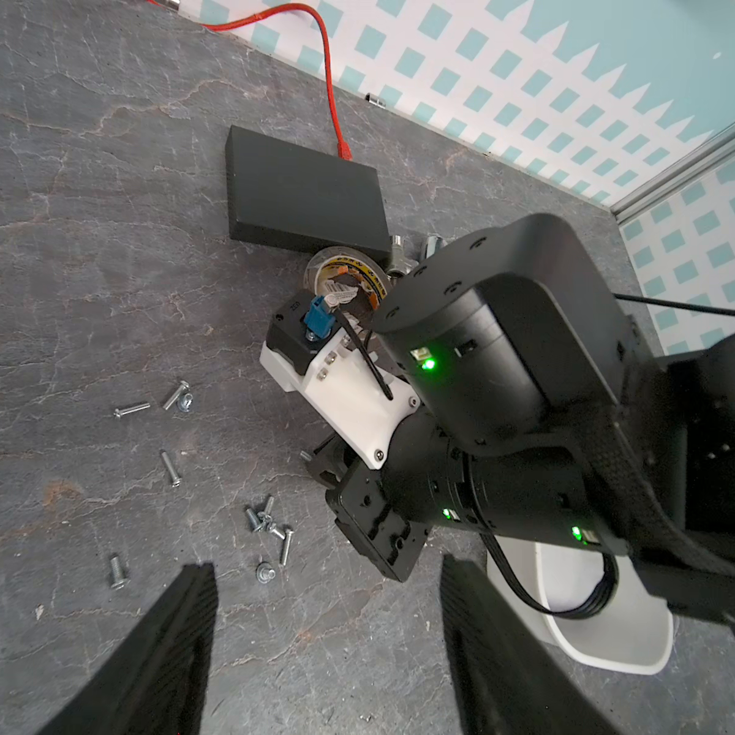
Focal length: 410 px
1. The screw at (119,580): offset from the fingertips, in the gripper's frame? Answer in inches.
left: 4.6 inches, down: 5.0 inches, forward: 3.7 inches
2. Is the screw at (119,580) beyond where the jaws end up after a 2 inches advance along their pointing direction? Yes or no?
yes
